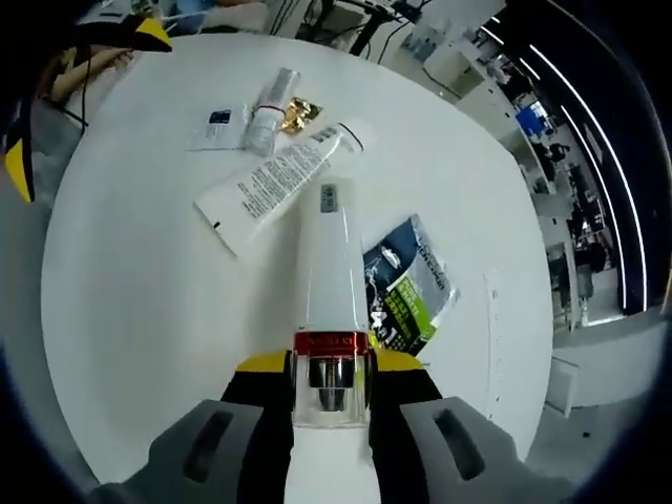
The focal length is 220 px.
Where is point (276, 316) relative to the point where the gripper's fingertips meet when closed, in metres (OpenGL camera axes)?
(-0.054, 0.006, -0.036)

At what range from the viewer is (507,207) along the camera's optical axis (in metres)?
0.413

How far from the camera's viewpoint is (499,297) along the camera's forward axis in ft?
0.979

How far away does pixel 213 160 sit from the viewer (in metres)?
0.171

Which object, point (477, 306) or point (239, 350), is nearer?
point (239, 350)

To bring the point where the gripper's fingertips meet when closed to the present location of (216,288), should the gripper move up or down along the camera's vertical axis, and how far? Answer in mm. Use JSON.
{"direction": "up", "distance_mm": 29}

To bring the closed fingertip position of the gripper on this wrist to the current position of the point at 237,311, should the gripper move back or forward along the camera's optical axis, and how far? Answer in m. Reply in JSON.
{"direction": "forward", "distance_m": 0.025}

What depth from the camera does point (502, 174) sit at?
0.463 m

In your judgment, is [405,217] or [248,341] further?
[405,217]

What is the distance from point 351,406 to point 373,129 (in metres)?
0.299

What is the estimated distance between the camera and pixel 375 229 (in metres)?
0.220

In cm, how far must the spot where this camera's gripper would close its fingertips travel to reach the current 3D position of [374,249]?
10.6

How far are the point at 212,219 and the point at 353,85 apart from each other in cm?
29.8

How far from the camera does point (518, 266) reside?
367 millimetres

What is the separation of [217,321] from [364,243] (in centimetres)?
14.6

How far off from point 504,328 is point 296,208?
0.393m

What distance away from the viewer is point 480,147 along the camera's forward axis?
436 mm

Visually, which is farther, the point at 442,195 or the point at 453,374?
the point at 442,195

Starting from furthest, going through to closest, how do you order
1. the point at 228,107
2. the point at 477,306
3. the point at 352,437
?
the point at 477,306, the point at 228,107, the point at 352,437

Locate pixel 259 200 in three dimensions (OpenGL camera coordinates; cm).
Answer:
(-6.2, 4.5, -17.9)

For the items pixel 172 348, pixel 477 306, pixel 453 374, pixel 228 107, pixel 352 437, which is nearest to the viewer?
pixel 172 348

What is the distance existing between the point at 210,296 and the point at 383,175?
218 mm

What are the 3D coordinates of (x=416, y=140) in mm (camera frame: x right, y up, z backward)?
(132, 176, -299)

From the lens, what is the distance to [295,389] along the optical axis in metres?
0.090

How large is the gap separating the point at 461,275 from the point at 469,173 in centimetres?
22.5

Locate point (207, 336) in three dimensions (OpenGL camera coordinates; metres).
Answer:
(-0.092, -0.062, -0.138)

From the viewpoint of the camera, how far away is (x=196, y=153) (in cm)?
16.5
